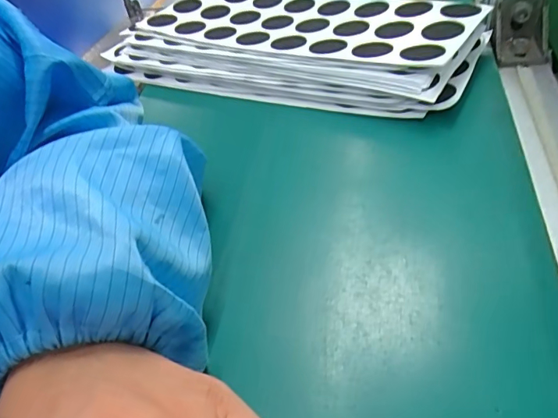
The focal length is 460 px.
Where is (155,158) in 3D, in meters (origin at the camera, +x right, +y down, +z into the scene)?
(-0.060, -0.024, 0.219)

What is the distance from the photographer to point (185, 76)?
16.04 inches

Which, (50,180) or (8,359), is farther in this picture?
(50,180)

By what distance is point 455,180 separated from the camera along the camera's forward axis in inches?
12.13

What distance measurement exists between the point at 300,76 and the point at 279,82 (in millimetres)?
19

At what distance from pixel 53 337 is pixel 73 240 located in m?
0.035

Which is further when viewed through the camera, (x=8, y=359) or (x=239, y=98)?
(x=239, y=98)

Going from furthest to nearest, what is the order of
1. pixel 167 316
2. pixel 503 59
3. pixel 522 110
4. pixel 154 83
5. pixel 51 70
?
pixel 154 83 → pixel 503 59 → pixel 522 110 → pixel 51 70 → pixel 167 316

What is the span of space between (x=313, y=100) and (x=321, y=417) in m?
0.238

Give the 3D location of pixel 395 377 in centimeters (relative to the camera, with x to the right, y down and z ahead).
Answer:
(4.9, 7.2, 19.8)

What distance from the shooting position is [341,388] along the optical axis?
198mm

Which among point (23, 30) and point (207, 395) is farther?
point (23, 30)

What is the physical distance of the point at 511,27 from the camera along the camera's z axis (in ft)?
1.247

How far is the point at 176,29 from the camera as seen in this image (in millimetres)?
424

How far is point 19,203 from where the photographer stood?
0.614ft

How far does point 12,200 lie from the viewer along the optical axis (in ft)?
0.619

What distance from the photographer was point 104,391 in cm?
13.8

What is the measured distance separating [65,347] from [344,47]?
286 millimetres

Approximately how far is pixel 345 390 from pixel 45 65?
21.6 cm

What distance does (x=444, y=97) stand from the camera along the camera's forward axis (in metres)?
0.322

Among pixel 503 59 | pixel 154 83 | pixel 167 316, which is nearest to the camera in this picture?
pixel 167 316

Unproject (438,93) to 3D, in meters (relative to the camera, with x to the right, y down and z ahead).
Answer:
(0.110, -0.080, 0.322)

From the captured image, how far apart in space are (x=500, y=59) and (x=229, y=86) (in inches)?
8.57
